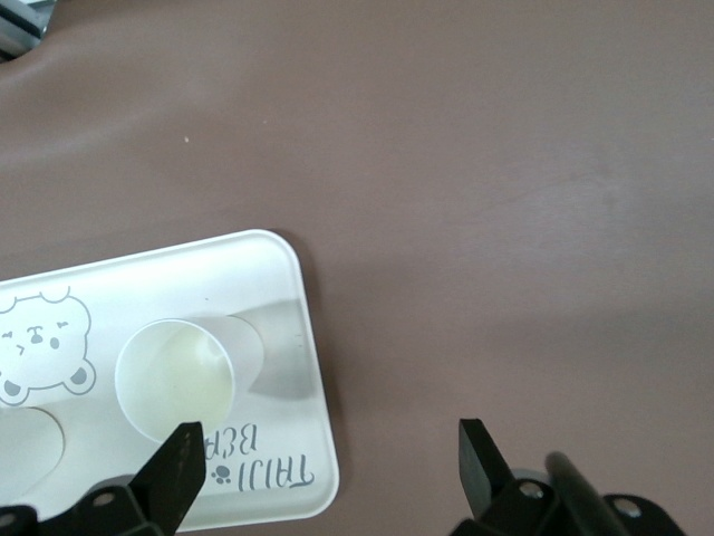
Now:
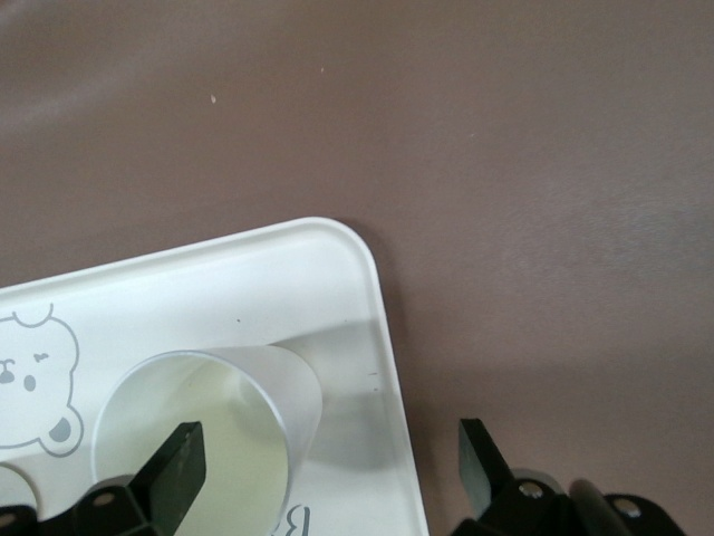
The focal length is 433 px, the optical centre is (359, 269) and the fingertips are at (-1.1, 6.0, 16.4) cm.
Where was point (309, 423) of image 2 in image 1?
[251, 365]
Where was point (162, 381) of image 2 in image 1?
[154, 340]
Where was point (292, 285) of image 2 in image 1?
[243, 275]
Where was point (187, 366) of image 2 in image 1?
[172, 329]
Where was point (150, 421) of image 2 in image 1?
[146, 367]
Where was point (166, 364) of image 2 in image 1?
[157, 328]
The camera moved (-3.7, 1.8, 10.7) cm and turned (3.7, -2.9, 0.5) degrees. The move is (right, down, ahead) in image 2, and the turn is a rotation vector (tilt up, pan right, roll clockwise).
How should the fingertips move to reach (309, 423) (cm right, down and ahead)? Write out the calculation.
In image 1: (251, 365)
Lens distortion: small
Corrected for the turn = (251, 365) rotated by (-3.7, 2.9, -0.5) degrees = (273, 394)
Disparity in x = 273 - 309 = -36 px
Pixels from centre = 273 - 359 = -86 px
Depth = (focal length * move right - pixels from centre * move ahead) / disparity = (433 * (-3.7) - (-86) * 10.7) / (-36) = (-1602.1 - (-920.2)) / (-36) = -681.9 / (-36) = 18.9 cm
Right of the camera = (x - centre x) * depth / focal length = (309 - 359) * 18.9 / 433 = -2.2 cm
Down from the camera = (y - centre y) * depth / focal length = (423 - 269) * 18.9 / 433 = 6.7 cm
Offset = (right, down, depth) - fingertips = (-2.2, 6.7, 18.9) - (-1.1, 6.0, 16.4) = (-1.1, 0.7, 2.5) cm
Between the fingers? no
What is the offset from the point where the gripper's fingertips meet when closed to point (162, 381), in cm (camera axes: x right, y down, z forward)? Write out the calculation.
In image 1: (154, 340)
Lens distortion: small
Corrected for the turn = (154, 340) rotated by (-3.7, 2.9, -0.5) degrees = (179, 369)
Disparity in x = 179 - 162 = 17 px
Pixels from centre = 179 - 359 = -180 px
Depth = (focal length * move right - pixels from centre * move ahead) / disparity = (433 * (-3.7) - (-180) * 10.7) / 17 = (-1602.1 - (-1926)) / 17 = 323.9 / 17 = 19.1 cm
Right of the camera = (x - centre x) * depth / focal length = (162 - 359) * 19.1 / 433 = -8.7 cm
Down from the camera = (y - centre y) * depth / focal length = (381 - 269) * 19.1 / 433 = 4.9 cm
Offset = (right, down, depth) - fingertips = (-8.7, 4.9, 19.1) - (-1.1, 6.0, 16.4) = (-7.6, -1.1, 2.7) cm
Between the fingers? no
